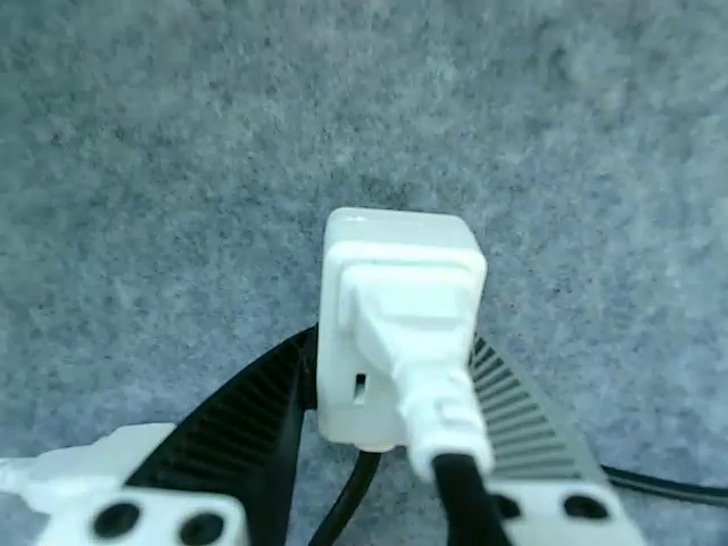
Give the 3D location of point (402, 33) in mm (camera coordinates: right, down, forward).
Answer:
(9, -54, 116)

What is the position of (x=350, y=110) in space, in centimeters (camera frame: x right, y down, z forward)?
(-0.3, -3.9, 12.2)

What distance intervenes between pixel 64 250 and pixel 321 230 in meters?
0.076

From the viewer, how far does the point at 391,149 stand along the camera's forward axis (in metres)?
0.122

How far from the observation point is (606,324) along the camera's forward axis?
121 mm

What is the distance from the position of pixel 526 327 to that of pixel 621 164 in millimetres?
42

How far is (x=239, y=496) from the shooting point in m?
0.082

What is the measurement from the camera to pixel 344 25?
11.8 centimetres

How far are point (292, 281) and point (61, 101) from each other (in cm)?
7.8

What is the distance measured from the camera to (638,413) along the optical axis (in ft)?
0.406

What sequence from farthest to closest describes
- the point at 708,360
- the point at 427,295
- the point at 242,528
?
the point at 708,360, the point at 427,295, the point at 242,528

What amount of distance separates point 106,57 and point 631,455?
16.5cm

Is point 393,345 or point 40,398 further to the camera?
point 40,398

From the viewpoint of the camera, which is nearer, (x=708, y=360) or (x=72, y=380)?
(x=708, y=360)

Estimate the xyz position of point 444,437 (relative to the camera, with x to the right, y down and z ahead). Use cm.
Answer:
(1.2, 2.5, 7.8)

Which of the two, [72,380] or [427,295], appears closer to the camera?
[427,295]

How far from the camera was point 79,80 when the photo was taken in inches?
5.28

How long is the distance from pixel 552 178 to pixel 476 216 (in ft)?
0.061

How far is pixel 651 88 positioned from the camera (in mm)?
109

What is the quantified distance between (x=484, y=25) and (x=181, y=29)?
0.237 feet

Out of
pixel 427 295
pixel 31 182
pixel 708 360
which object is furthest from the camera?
pixel 31 182

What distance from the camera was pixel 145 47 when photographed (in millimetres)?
129

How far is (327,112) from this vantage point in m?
0.123
